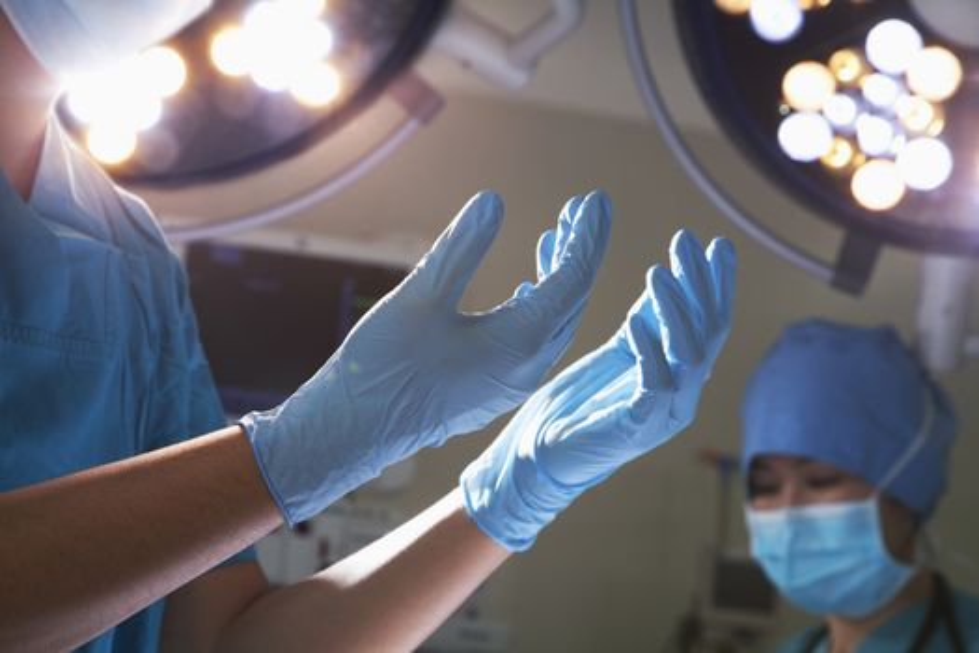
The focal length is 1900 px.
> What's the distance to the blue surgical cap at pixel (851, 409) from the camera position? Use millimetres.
1915mm
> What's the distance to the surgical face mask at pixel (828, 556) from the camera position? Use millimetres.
1886mm
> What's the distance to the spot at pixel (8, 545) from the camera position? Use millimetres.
1079mm
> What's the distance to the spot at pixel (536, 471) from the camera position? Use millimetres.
1280mm
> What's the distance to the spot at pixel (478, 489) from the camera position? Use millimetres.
1312mm
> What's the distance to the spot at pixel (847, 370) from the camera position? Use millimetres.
1933mm
